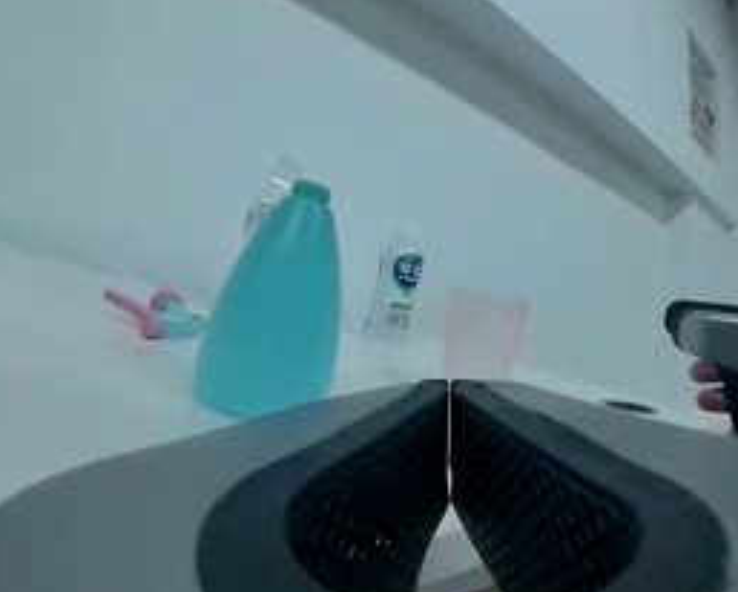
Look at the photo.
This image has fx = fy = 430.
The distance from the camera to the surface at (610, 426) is 8 centimeters.
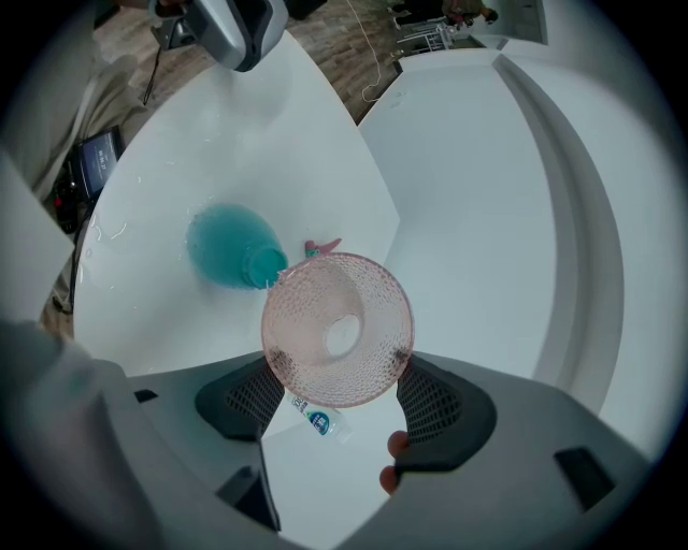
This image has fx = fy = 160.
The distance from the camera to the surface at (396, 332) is 8 centimeters.
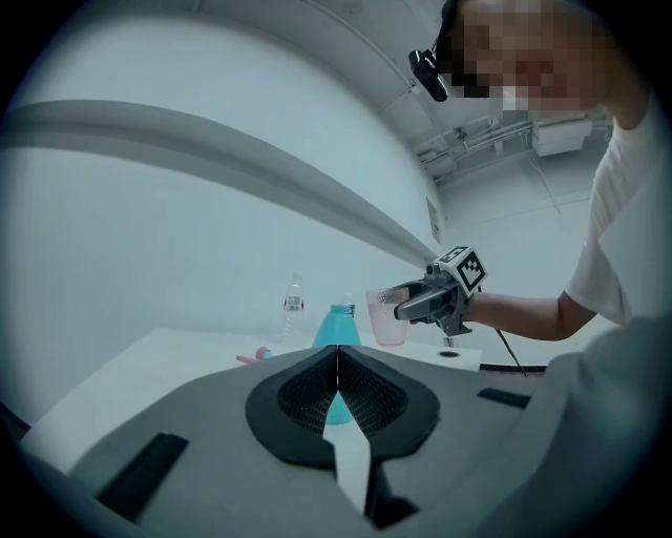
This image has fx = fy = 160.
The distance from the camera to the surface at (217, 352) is 29 centimeters.
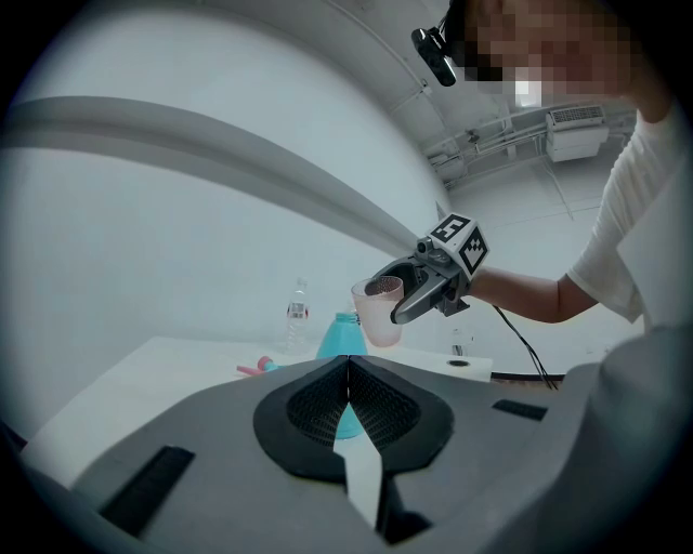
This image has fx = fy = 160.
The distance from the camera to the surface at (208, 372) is 22 centimeters.
